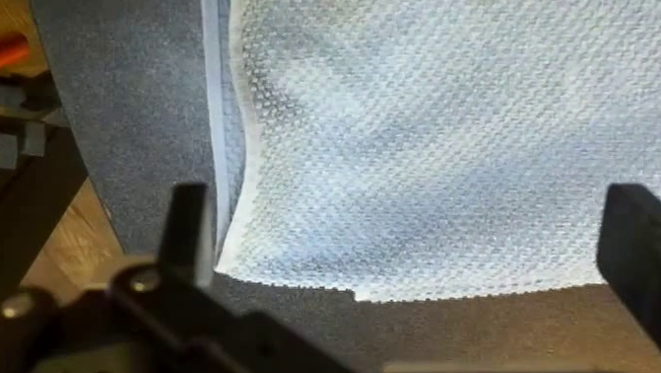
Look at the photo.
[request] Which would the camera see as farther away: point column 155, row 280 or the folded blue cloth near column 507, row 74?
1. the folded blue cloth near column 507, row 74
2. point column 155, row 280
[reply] 1. the folded blue cloth near column 507, row 74
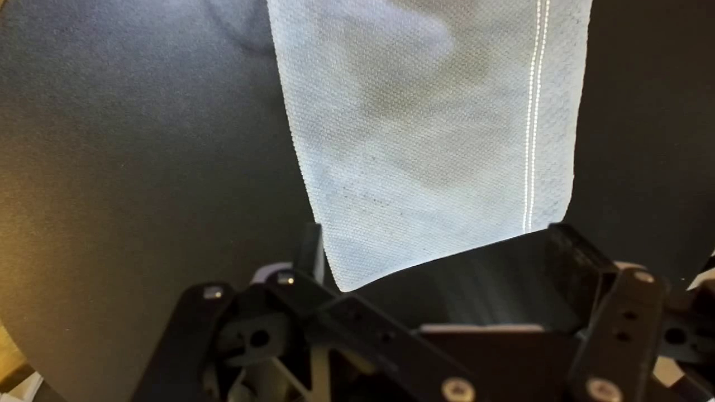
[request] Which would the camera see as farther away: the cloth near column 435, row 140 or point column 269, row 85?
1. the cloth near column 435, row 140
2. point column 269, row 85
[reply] 1. the cloth near column 435, row 140
